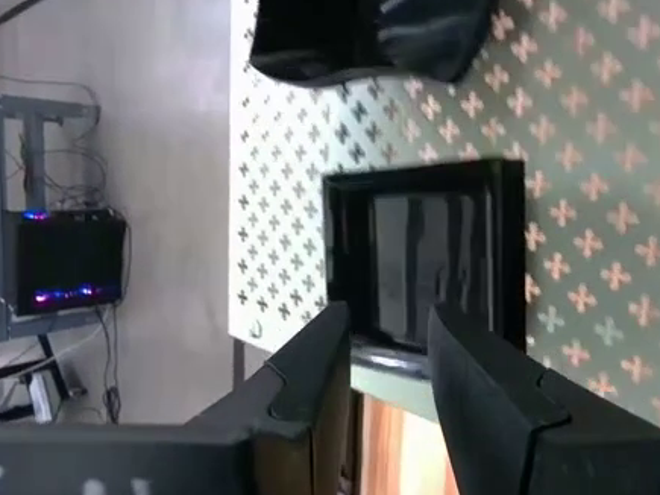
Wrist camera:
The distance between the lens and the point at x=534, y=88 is 14.5 cm.
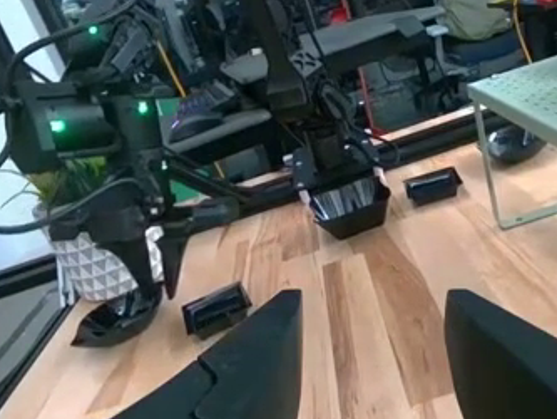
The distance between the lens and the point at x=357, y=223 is 57.7 cm.
